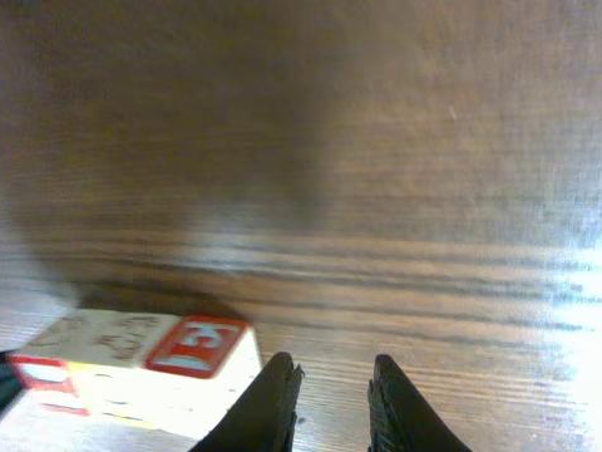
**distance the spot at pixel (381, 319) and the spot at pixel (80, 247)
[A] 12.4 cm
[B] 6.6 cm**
[A]

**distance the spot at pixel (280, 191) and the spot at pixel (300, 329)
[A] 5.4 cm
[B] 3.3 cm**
[A]

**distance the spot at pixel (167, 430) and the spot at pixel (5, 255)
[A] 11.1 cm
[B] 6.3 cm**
[A]

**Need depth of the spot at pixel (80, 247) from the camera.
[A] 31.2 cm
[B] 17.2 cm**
[B]

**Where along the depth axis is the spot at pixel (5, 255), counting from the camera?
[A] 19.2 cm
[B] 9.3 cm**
[A]

